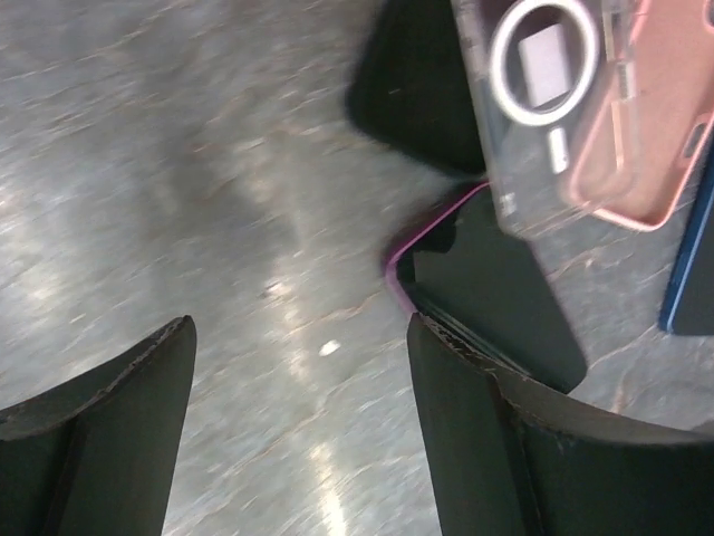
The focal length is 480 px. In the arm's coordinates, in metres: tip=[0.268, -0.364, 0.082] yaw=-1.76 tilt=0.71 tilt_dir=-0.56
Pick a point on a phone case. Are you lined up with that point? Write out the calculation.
Phone case: pixel (409, 106)
Spot straight below the gripper: (255, 277)
Gap right in the image ≈ 0.068 m
Gap up in the image ≈ 0.074 m
Image right, in the arm's axes = (cos(yaw), sin(yaw)) = (cos(-1.76), sin(-1.76)) = (-0.188, -0.982)
Image up, in the arm's axes = (-sin(yaw), cos(yaw)) = (0.982, -0.188)
Move = gap right * image right + gap up * image up = 0.068 * (-0.188, -0.982) + 0.074 * (0.982, -0.188) = (0.060, -0.081) m
Target = tip + move = (0.268, -0.364) + (0.060, -0.081) = (0.328, -0.445) m
Distance to move = sqrt(0.060^2 + (-0.081)^2) = 0.101 m
Lined up (within 0.02 m)? 0.101 >= 0.02, so no
